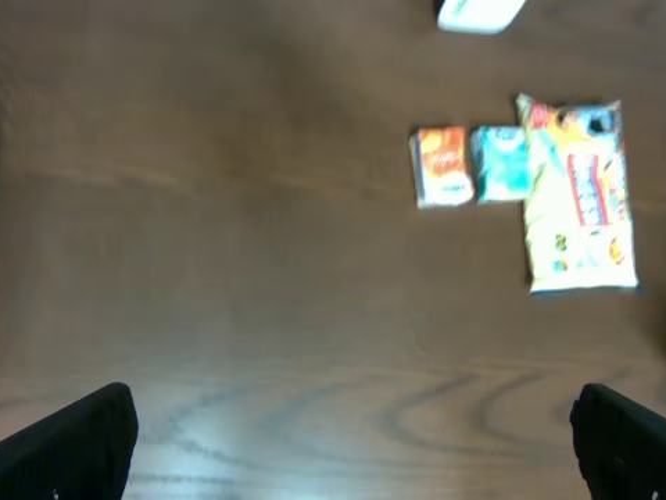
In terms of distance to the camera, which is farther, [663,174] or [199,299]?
[663,174]

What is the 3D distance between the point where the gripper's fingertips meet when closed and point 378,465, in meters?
0.37

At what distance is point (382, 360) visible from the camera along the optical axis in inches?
17.26

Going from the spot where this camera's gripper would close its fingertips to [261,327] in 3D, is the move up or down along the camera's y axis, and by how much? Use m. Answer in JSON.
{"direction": "down", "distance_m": 0.037}

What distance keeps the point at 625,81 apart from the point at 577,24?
3.60 inches

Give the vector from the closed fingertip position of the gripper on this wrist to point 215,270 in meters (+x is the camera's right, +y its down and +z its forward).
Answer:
(-0.110, -0.015, 0.324)

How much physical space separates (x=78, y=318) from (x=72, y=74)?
221 mm

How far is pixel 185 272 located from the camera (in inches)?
16.31

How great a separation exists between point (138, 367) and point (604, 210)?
0.48m

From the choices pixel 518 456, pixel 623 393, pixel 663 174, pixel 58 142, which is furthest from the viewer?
pixel 663 174

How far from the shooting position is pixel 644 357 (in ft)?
1.63

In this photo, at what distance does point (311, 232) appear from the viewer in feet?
1.45

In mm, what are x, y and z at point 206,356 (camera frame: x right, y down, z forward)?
(-114, 95, 409)

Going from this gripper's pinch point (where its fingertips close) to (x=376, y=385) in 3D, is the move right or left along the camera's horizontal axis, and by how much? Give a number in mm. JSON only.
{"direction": "right", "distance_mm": 40}

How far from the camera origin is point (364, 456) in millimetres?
424

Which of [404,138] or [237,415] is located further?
[404,138]

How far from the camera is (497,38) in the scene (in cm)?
51.0

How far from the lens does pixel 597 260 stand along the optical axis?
0.45 meters

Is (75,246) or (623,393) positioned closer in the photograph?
(75,246)

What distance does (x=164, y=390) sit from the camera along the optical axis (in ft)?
1.31

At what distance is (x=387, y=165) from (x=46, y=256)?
12.76 inches

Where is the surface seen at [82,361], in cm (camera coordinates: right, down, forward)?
(-21.3, 9.5, 38.9)

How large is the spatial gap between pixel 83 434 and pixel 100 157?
38.6 cm

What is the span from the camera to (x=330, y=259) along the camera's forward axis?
441mm

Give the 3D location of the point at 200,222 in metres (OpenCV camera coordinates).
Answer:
(-0.122, -0.025, 0.422)

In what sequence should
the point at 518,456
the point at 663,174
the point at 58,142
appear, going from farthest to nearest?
the point at 663,174 > the point at 518,456 > the point at 58,142

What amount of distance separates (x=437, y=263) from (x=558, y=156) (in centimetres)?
16.9
